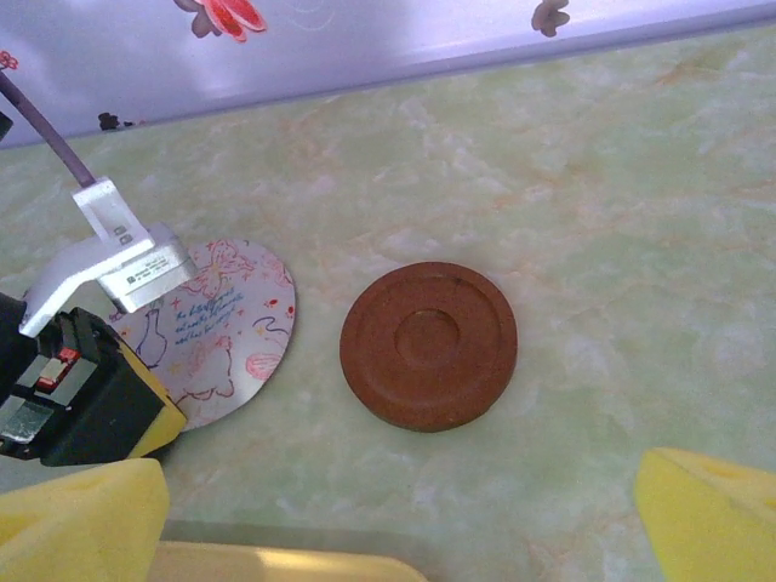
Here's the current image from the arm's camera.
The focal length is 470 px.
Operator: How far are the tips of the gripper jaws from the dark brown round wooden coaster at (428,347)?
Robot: ~19.6 cm
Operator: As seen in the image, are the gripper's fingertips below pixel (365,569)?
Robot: no
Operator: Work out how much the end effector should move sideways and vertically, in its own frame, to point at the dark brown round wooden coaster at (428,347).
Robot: right by 2.1 cm, then down by 7.9 cm
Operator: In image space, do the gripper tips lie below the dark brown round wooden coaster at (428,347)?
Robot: yes
